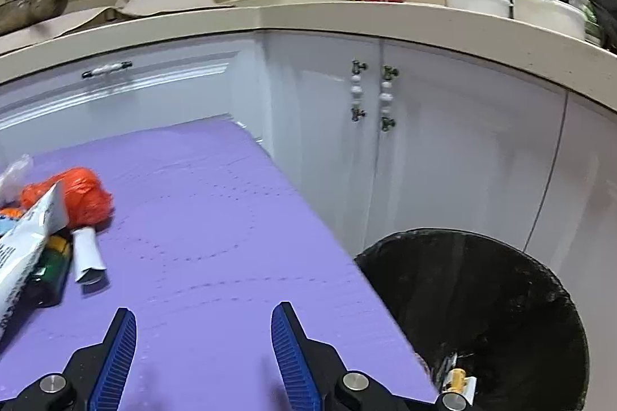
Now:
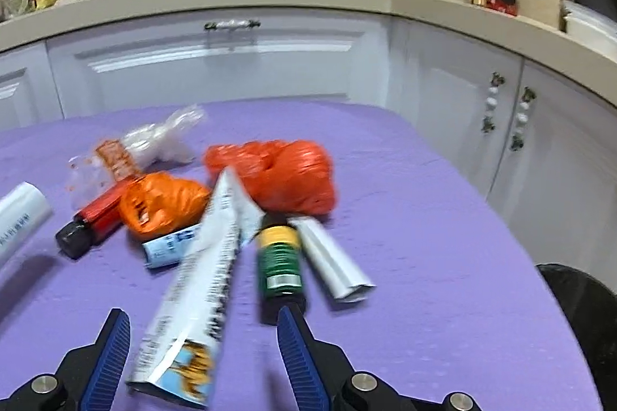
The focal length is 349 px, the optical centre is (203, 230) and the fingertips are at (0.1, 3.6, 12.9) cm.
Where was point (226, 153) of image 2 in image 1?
[31, 189]
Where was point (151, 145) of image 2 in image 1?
out of view
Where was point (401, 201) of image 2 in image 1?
[186, 200]
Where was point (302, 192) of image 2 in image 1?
[72, 208]
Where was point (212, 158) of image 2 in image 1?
[22, 194]
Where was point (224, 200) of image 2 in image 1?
[25, 225]
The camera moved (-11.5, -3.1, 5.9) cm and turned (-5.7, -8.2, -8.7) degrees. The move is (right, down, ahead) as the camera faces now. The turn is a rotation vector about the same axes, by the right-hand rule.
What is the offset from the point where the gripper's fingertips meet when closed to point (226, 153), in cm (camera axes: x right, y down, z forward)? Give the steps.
In image 1: (31, 189)
Lens distortion: too large to triangulate
Depth: about 23.0 cm
Right of the camera: about 1.6 cm
Down from the camera: about -5.2 cm
From the fingertips = (right, down, depth) - fingertips = (1.6, -5.2, 23.0) - (0.1, 3.6, 12.9) = (1.5, -8.8, 10.1) cm
Would closing now pinch that exact spot? no
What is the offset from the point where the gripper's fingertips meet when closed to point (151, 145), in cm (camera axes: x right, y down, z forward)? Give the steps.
In image 1: out of view, so can't triangulate
Depth: about 27.3 cm
Right of the camera: about -4.2 cm
Down from the camera: about -6.8 cm
From the fingertips = (right, down, depth) - fingertips = (-4.2, -6.8, 27.3) - (0.1, 3.6, 12.9) = (-4.3, -10.4, 14.4) cm
Would closing now pinch that exact spot? no
